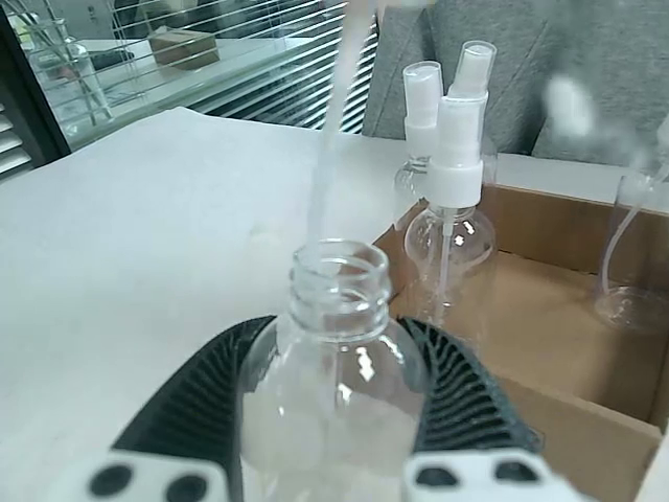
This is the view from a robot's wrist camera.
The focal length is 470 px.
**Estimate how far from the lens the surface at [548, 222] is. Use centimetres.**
30.5

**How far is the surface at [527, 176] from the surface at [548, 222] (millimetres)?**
140

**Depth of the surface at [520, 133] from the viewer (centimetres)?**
46.2

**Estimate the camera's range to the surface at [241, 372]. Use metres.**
0.103

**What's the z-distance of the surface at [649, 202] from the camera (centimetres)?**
24.7

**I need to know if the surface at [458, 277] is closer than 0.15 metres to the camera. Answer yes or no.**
no

